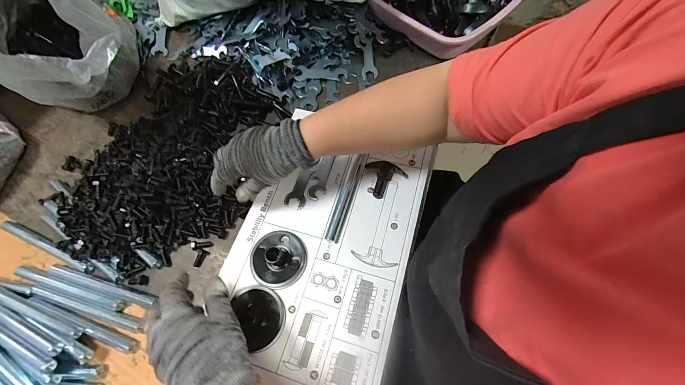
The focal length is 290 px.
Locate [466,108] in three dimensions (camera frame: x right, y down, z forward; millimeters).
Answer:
(123, -83, 287)

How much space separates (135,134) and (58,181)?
0.145 metres

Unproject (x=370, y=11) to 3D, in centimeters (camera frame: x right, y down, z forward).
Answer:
(5.2, -34.4, 55.1)

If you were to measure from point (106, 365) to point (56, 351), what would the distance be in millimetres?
58

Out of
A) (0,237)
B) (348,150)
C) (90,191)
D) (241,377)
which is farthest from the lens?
(0,237)

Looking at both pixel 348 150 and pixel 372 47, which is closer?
pixel 348 150

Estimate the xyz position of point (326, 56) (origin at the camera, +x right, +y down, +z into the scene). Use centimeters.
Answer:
(-3.0, -26.0, 55.5)

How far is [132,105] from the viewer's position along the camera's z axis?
55.7cm

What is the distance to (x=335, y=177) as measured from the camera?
1.395ft

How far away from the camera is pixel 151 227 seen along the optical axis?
0.408 m

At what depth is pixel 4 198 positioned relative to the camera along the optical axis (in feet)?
1.620

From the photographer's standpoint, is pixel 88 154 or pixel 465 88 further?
pixel 88 154

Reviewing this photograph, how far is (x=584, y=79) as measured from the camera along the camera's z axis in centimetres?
19.6

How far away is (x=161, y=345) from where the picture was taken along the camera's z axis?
0.245 m

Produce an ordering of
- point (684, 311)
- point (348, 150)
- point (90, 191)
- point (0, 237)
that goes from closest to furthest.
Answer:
point (684, 311) → point (348, 150) → point (90, 191) → point (0, 237)

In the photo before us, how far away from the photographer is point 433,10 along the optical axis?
0.531 metres

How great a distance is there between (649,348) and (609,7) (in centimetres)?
20.6

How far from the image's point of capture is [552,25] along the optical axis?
23.7 cm

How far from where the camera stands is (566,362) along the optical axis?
0.485 feet

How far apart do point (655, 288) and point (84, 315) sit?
0.566m

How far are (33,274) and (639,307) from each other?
25.75 inches

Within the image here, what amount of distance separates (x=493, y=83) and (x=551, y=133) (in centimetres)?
7.6

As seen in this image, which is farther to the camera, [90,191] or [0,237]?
[0,237]
